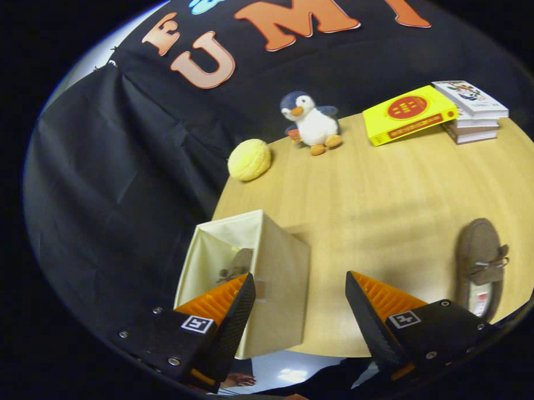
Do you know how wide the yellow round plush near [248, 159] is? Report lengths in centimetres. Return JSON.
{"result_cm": 15.3}
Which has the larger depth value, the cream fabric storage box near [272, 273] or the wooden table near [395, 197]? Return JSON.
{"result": "wooden table"}
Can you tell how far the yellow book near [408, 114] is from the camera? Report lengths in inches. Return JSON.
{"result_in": 14.7}
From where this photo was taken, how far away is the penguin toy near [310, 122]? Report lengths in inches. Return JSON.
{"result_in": 19.6}
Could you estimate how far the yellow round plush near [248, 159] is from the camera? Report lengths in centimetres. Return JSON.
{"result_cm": 57.4}
